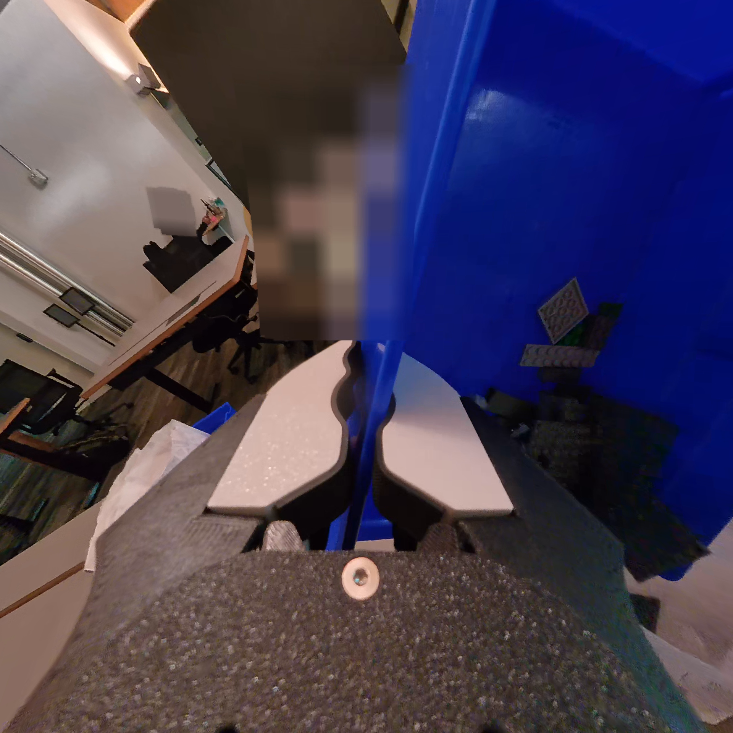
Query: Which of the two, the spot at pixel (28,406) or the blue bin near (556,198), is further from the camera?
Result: the spot at pixel (28,406)
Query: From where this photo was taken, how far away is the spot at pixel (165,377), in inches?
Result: The depth is 88.1 inches.
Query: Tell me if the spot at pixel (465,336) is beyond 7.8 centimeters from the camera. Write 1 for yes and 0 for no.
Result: 1
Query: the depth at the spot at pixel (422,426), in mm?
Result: About 84 millimeters from the camera.
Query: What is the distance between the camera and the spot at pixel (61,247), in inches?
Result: Looks like 150.4 inches.
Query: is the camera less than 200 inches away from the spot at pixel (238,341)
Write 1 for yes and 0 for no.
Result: 1
